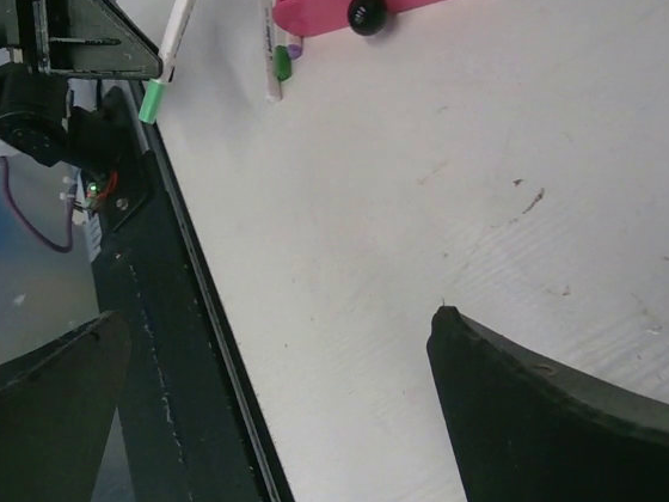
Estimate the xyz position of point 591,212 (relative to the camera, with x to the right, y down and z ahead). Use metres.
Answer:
(0.139, -0.021, 0.295)

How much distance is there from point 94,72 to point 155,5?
0.33 metres

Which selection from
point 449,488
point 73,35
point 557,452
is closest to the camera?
point 557,452

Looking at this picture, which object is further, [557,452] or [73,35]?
[73,35]

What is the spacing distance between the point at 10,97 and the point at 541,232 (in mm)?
455

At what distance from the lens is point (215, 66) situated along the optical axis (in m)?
0.52

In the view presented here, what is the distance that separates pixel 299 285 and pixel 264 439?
115 millimetres

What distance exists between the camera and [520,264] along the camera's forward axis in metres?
0.31

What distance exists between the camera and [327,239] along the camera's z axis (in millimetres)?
384

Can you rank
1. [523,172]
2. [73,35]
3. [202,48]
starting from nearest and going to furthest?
[523,172] < [73,35] < [202,48]

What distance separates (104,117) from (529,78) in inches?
18.32

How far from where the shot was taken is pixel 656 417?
76 mm

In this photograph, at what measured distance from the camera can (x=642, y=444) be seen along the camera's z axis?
0.215ft

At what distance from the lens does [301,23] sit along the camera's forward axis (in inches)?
16.99

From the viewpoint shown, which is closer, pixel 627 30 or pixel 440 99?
pixel 627 30

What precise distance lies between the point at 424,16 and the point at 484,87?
0.08 metres

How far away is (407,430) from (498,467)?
218 mm

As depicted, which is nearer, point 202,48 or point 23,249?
point 202,48

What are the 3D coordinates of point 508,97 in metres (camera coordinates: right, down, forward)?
(0.109, -0.097, 0.339)

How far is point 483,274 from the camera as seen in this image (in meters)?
0.32

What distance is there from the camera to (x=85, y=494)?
4.32 inches

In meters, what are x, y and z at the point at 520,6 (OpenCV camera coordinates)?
(0.120, -0.160, 0.351)

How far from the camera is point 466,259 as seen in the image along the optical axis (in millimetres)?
324
